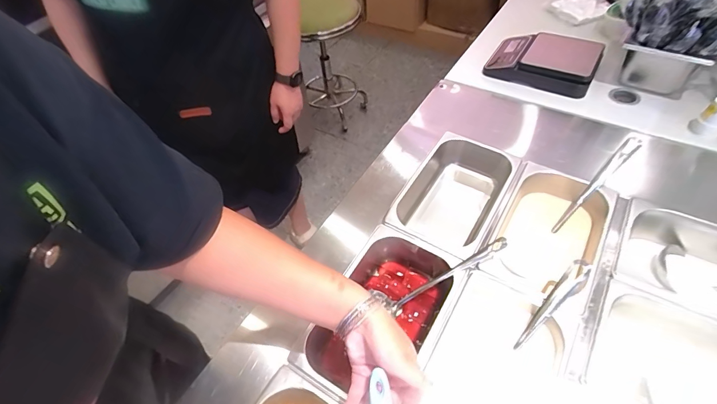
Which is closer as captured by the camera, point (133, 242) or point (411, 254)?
point (133, 242)

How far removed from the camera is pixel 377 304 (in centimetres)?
41.9

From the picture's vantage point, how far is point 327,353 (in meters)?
0.582

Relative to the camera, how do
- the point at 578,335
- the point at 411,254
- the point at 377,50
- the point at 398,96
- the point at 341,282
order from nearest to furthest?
1. the point at 341,282
2. the point at 578,335
3. the point at 411,254
4. the point at 398,96
5. the point at 377,50

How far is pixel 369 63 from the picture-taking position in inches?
83.12

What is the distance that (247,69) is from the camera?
823 mm

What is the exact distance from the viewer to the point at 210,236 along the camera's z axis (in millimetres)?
380

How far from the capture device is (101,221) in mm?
243

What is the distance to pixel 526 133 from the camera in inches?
28.97

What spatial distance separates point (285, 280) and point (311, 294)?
3.1 cm

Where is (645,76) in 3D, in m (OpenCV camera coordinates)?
(0.517, -0.226, 0.696)

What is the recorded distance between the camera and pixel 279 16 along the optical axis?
840 millimetres

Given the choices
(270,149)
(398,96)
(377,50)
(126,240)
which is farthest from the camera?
(377,50)

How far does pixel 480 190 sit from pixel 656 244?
28.8 centimetres

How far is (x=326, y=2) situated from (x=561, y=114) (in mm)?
1200

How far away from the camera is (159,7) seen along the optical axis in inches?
27.12

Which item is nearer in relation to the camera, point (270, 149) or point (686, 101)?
point (686, 101)

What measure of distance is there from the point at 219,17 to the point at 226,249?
51.5cm

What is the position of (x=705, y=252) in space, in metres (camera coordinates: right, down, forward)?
(0.519, 0.075, 0.578)

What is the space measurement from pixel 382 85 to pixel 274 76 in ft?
4.053

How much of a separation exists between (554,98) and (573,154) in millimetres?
144

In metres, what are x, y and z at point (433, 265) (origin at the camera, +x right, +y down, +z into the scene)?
(0.119, 0.101, 0.618)
